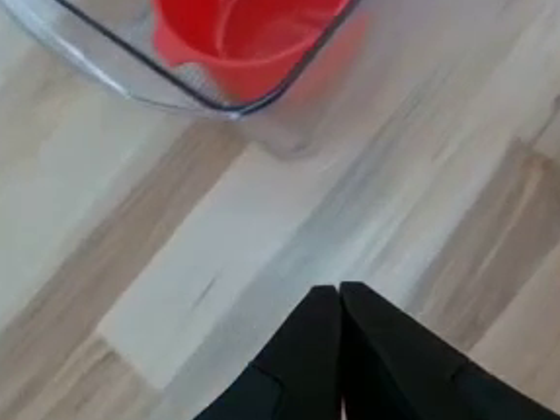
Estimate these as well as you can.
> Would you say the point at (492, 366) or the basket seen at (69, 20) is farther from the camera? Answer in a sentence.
In this photo, of the point at (492, 366) and the basket seen at (69, 20), the more distant one is the point at (492, 366).
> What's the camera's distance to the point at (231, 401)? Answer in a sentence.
The scene depth at the point at (231, 401) is 2.6 inches.
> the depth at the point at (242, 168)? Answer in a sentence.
The point at (242, 168) sits 11.5 inches from the camera.
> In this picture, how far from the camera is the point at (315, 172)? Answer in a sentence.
By my estimate, the point at (315, 172) is 11.2 inches from the camera.
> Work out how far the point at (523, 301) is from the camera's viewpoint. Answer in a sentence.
By my estimate, the point at (523, 301) is 10.0 inches from the camera.
